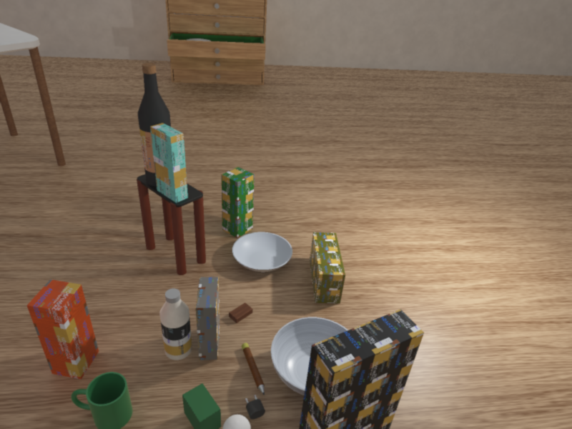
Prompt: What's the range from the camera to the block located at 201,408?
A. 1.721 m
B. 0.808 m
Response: B. 0.808 m

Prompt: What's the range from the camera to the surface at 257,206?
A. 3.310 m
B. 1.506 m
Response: B. 1.506 m

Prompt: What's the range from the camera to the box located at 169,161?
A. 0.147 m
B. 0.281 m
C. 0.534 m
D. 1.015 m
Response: D. 1.015 m

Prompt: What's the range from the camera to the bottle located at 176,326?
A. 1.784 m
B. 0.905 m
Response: B. 0.905 m

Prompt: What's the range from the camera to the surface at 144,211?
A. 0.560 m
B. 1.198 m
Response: B. 1.198 m

